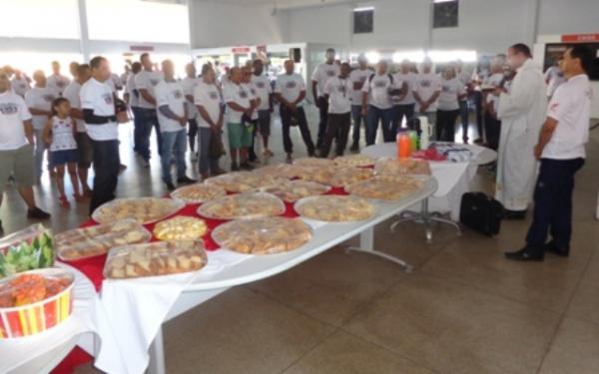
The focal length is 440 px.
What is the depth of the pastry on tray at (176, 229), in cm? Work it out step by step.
Edge pixels: (152, 229), (207, 227)
Actual size ≈ 24.3 cm
Apparent size = sqrt((207 - 152)^2 + (229 - 227)^2) = 55 px
Distance = focal length * actual size / apparent size = 440 * 24.3 / 55 = 194.4 cm
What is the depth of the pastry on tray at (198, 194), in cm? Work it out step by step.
Edge pixels: (172, 197), (224, 189)
Actual size ≈ 30.7 cm
Apparent size = sqrt((224 - 172)^2 + (197 - 189)^2) = 53 px
Distance = focal length * actual size / apparent size = 440 * 30.7 / 53 = 254.9 cm
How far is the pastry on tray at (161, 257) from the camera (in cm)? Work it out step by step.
Edge pixels: (105, 263), (207, 254)
Actual size ≈ 38.1 cm
Apparent size = sqrt((207 - 105)^2 + (263 - 254)^2) = 102 px
Distance = focal length * actual size / apparent size = 440 * 38.1 / 102 = 164.4 cm
